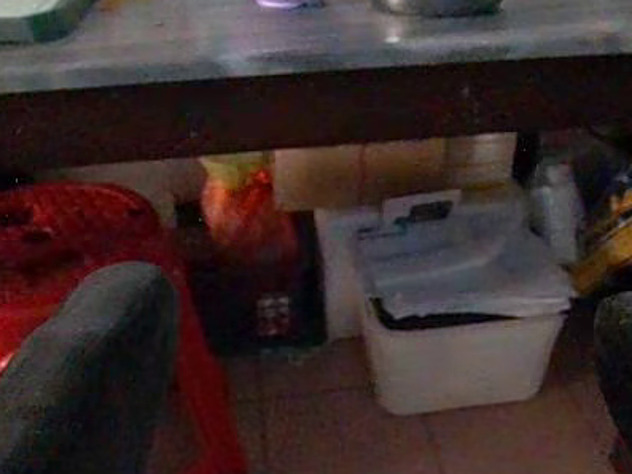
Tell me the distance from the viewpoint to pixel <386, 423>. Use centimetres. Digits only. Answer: 113.2
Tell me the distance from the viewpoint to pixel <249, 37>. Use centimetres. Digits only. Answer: 56.0
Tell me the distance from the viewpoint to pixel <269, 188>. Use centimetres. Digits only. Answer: 117.6
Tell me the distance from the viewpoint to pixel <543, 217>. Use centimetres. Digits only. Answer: 115.5
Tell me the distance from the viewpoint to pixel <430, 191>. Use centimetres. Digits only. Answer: 115.7
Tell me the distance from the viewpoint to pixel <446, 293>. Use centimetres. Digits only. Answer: 101.5
